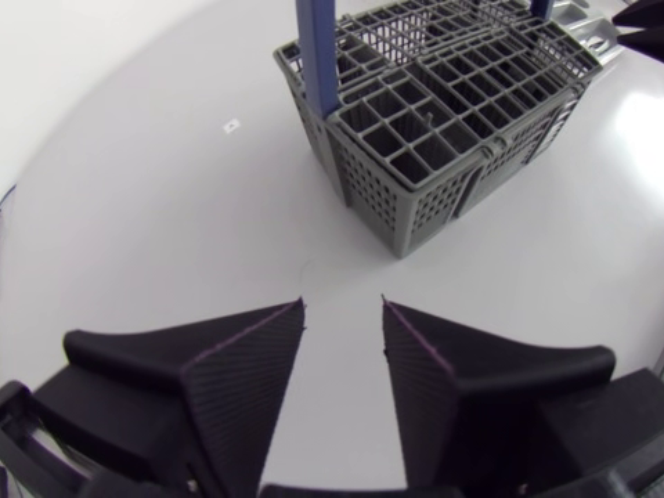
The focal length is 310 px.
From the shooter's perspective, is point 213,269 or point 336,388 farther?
point 213,269

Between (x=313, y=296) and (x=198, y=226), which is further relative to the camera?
(x=198, y=226)

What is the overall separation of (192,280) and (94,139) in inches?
13.40

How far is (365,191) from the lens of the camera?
201mm

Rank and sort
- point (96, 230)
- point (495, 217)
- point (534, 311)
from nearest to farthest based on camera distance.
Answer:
point (534, 311), point (495, 217), point (96, 230)

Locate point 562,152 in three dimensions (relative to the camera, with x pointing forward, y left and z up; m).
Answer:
(0.252, -0.240, 0.097)

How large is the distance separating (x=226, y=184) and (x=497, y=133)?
0.248 m

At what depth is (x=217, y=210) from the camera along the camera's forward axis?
289 mm

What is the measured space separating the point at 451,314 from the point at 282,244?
151 mm

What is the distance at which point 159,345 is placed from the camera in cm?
5.2

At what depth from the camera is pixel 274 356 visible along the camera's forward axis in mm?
87

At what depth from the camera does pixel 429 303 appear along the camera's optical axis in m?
0.234

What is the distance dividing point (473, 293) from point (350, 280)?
100 millimetres

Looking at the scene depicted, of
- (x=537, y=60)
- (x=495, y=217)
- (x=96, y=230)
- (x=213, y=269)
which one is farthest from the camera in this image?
(x=96, y=230)

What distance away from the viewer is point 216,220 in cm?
28.6

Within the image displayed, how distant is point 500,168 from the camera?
199mm

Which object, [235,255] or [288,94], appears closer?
[235,255]

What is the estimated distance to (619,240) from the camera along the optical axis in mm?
215

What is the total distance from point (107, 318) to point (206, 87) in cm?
31.1

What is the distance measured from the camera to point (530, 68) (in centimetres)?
16.1

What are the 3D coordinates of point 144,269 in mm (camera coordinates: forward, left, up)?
(284, 194, -24)

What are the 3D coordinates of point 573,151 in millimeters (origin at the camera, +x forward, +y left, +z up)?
(251, -257, 101)

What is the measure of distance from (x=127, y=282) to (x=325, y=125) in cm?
26.6
